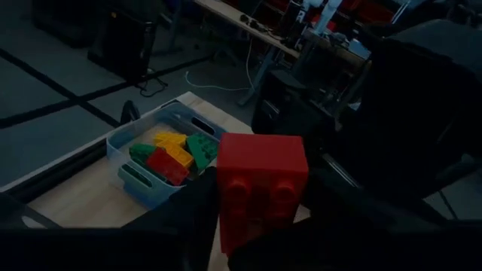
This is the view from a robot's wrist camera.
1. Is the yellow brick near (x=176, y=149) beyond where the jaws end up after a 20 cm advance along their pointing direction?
yep
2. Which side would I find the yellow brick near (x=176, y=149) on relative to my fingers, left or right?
Left, that's it.
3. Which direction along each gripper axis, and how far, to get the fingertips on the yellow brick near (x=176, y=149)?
Move the gripper 12.9 cm left, 11.3 cm down and 30.5 cm forward.
